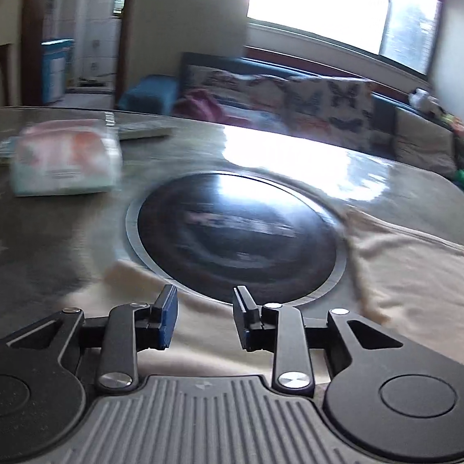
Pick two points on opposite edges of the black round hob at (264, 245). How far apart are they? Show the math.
Actual size ≈ 22.1 cm
Endpoints: (136, 217), (339, 262)
Size in pixels = √((339 − 136)² + (262 − 217)²) = 208 px
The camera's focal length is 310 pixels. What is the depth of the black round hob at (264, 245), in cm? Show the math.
Distance = focal length × actual size ÷ size in pixels = 310 × 22.1 ÷ 208 = 32.9 cm
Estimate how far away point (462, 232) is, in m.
0.407
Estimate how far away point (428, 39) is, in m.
2.143
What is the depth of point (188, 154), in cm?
46.5
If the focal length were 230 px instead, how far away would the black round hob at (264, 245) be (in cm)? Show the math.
Distance = focal length × actual size ÷ size in pixels = 230 × 22.1 ÷ 208 = 24.4 cm
